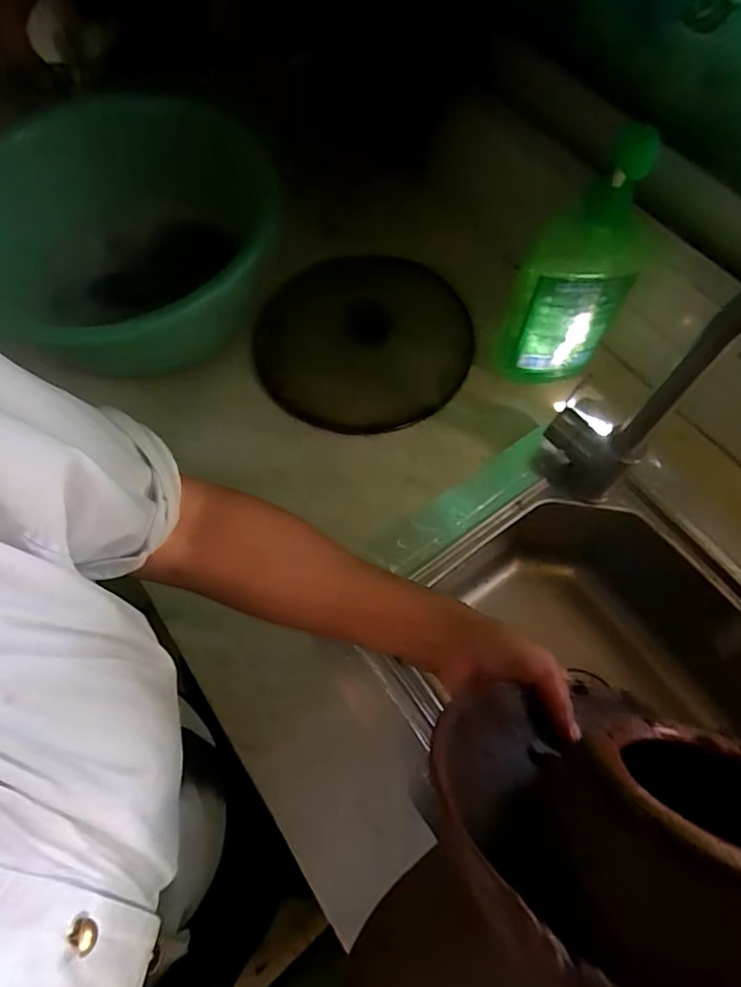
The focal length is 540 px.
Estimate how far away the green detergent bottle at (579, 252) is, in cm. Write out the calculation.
Edges: (655, 129), (516, 380)
True size ≈ 27.1 cm
Apparent size = √((655 - 516)² + (380 - 129)²) = 287 px
Distance from the camera = focal length × true size / apparent size = 540 × 27.1 / 287 = 51.0 cm
